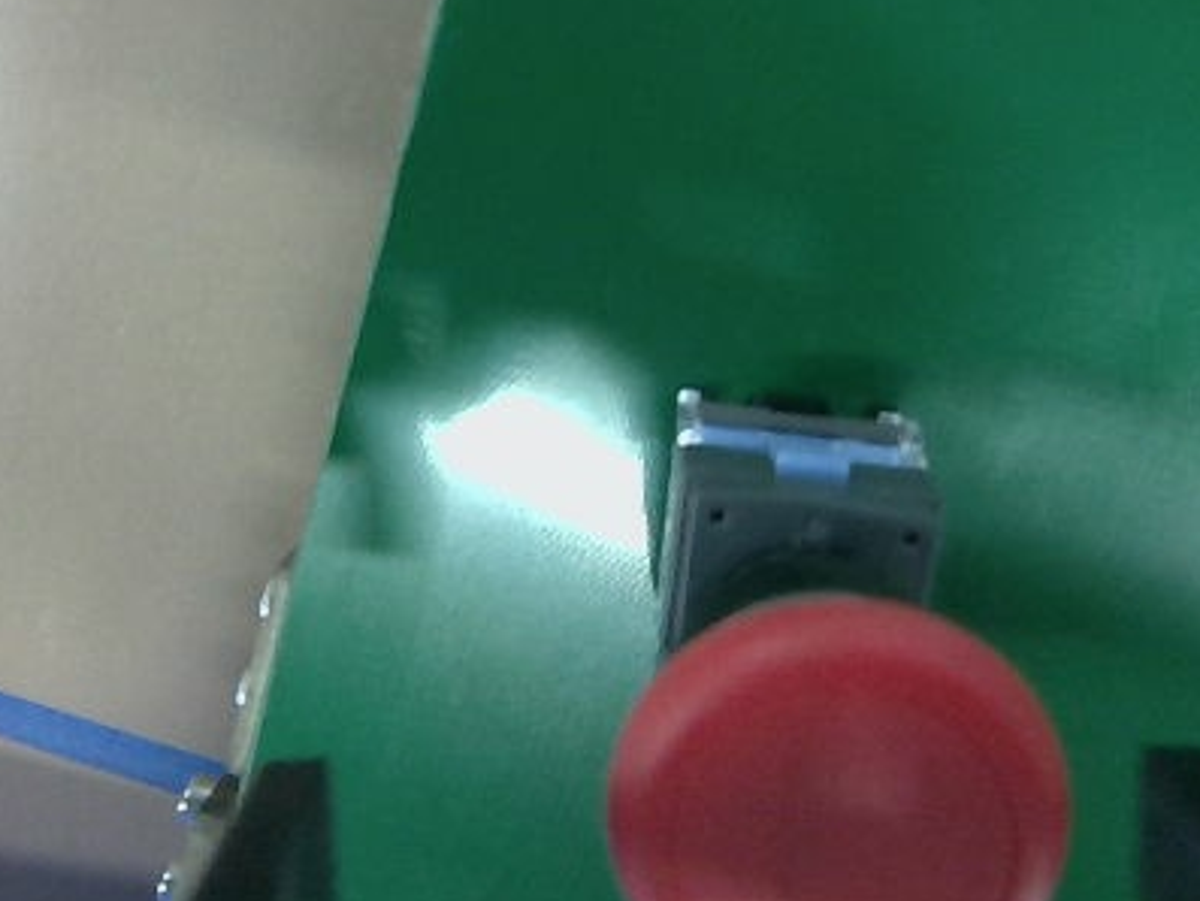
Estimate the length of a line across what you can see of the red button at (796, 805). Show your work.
Actual size ≈ 5.0 cm
Endpoints: (609, 805), (1068, 805)
Size in pixels = 1068 − 609 = 459 px
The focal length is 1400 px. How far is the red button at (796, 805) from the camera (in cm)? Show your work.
Depth = focal length × actual size / size in pixels = 1400 × 5.0 / 459 = 15.3 cm
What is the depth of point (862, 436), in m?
0.18
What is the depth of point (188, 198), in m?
0.27
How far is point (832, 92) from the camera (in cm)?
17.7
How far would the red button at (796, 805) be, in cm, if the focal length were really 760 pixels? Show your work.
Depth = focal length × actual size / size in pixels = 760 × 5.0 / 459 = 8.3 cm
